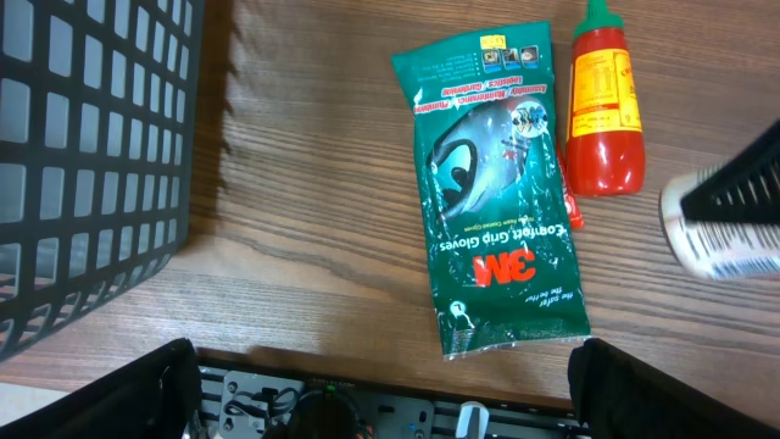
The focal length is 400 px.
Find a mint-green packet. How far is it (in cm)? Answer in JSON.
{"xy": [475, 78], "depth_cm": 34.0}
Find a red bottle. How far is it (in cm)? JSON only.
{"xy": [605, 144], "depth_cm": 32.3}
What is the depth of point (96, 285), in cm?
24.5
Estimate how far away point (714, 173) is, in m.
0.20
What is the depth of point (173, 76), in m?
0.31
